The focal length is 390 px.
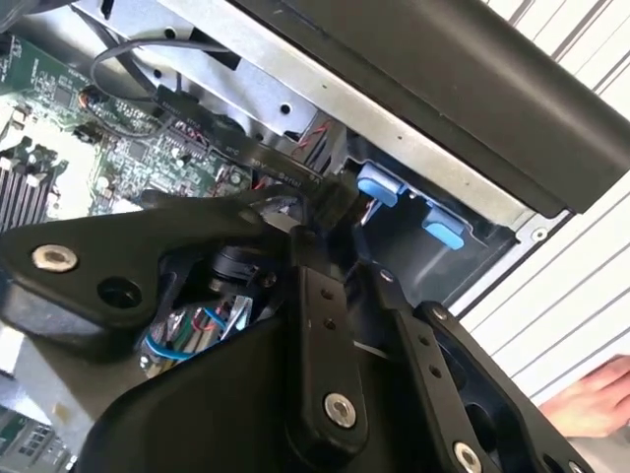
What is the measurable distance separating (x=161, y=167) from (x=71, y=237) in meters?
0.235

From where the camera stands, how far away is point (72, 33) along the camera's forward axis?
264mm

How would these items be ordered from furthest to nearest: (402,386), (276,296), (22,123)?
(22,123)
(276,296)
(402,386)

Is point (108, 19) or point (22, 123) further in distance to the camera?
point (22, 123)

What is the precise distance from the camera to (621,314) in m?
0.347

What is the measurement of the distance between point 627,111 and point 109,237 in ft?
1.078

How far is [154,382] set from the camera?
64 millimetres

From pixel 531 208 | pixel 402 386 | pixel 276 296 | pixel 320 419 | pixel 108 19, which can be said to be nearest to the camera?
pixel 320 419

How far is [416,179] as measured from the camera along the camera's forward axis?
0.474 ft

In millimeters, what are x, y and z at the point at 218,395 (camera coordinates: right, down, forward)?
(-16, 27, 66)

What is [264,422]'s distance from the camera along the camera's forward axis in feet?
0.215

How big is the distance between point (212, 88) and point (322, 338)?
5.95 inches

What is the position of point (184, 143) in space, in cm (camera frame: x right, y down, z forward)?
(-9.3, -6.6, 28.1)

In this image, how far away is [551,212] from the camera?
0.131 m

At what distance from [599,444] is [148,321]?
35.43 inches

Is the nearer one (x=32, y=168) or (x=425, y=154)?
(x=425, y=154)

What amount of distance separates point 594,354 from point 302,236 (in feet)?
1.288

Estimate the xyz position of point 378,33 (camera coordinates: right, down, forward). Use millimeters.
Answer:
(18, -56, 108)

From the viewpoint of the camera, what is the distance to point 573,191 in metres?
0.126

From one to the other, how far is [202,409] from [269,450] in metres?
0.013

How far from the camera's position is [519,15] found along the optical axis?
242 millimetres

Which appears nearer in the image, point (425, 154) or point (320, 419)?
point (320, 419)

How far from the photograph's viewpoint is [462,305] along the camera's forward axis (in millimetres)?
157
